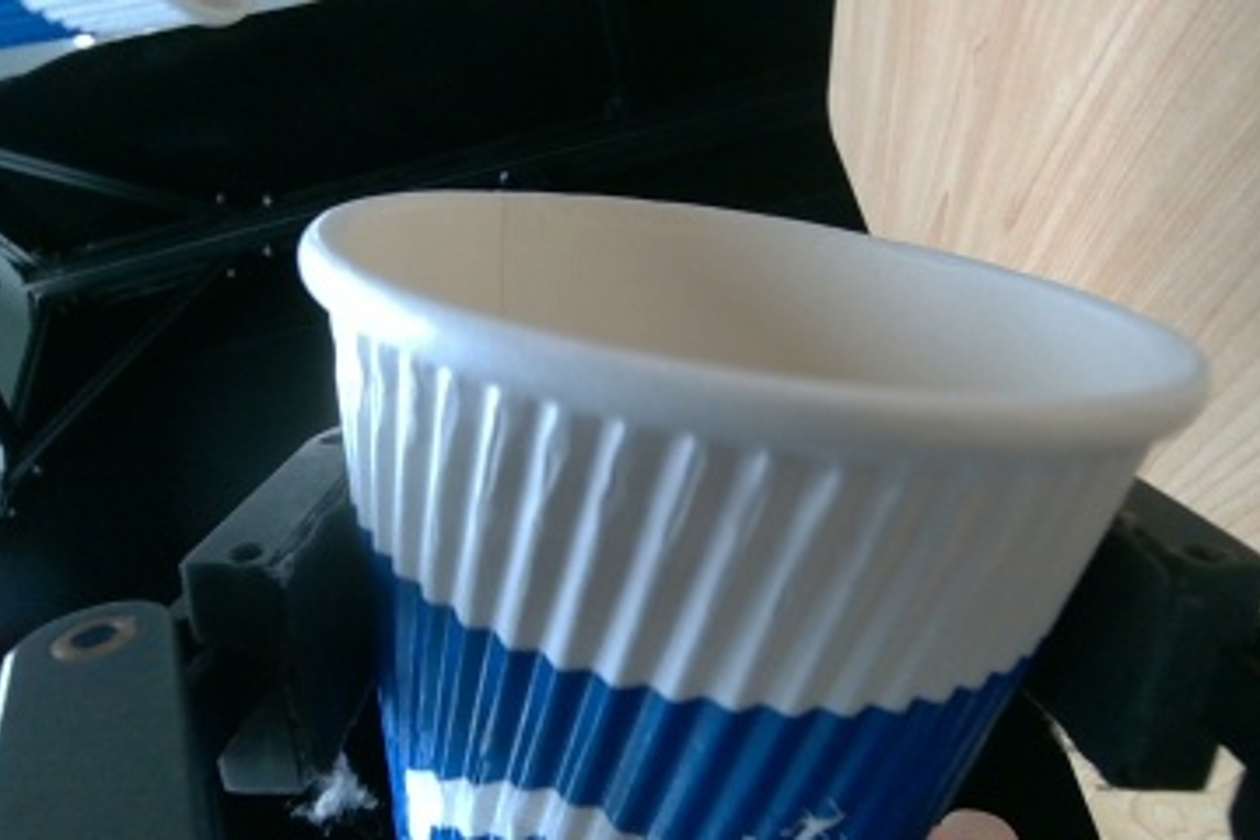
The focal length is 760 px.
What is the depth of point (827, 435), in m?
0.045
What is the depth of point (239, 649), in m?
0.068
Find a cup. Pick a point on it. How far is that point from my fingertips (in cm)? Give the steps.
Where the fingertips would meet: at (681, 463), depth ≈ 11.2 cm
Cup: at (705, 579), depth ≈ 5.1 cm
Forward = object depth − fingertip depth = 5.1 − 11.2 = -6.1 cm
Right of the fingertips ≈ -0.3 cm
Down from the fingertips ≈ 0.4 cm
Total distance = √(forward² + right² + down²) = √((-6.1)² + (-0.3)² + 0.4²) = 6.1 cm
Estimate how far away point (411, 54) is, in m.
1.266
